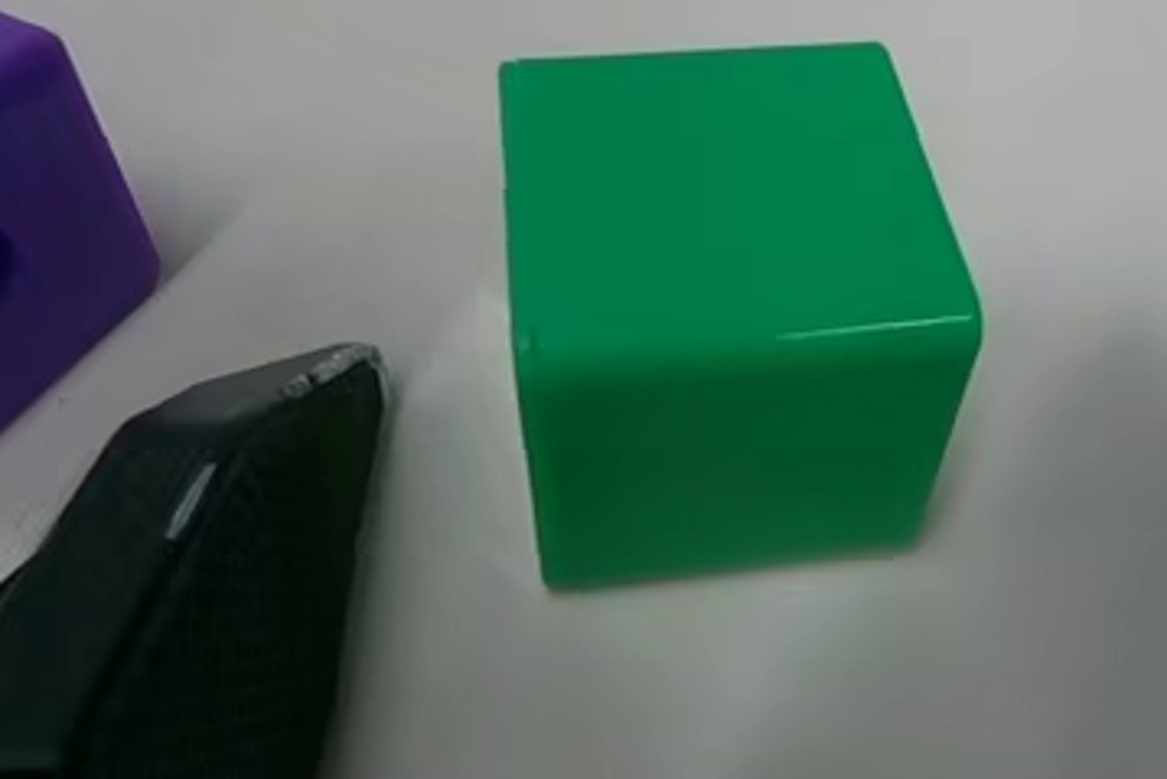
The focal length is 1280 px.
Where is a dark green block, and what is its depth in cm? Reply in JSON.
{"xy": [731, 311], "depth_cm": 8.0}
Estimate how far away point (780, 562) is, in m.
0.097
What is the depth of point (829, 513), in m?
0.092
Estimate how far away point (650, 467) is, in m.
0.085
